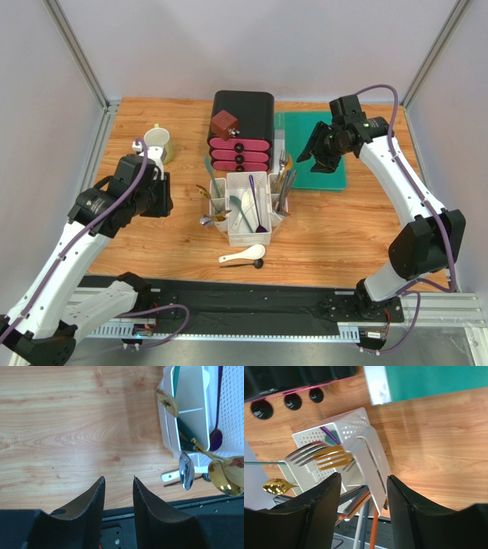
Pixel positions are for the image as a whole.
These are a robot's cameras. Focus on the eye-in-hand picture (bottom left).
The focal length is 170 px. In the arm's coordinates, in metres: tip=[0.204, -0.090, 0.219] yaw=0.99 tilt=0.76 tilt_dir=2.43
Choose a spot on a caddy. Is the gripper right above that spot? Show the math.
Caddy: at (239, 407)
Spot straight below the gripper: (108, 455)
Offset right in the image ~ 0.250 m
Offset up in the image ~ 0.097 m
Image right, in the arm's axes = (cos(yaw), sin(yaw)) = (cos(0.99), sin(0.99)) = (0.549, 0.836)
Image up, in the arm's axes = (-sin(yaw), cos(yaw)) = (-0.836, 0.549)
Move = offset right * image right + offset up * image up = 0.250 * (0.549, 0.836) + 0.097 * (-0.836, 0.549) = (0.056, 0.262) m
Target = tip + move = (0.204, -0.090) + (0.056, 0.262) = (0.260, 0.172) m
Length of the move = sqrt(0.056**2 + 0.262**2) = 0.268 m
Lined up (within 0.02 m)? 0.268 >= 0.02, so no
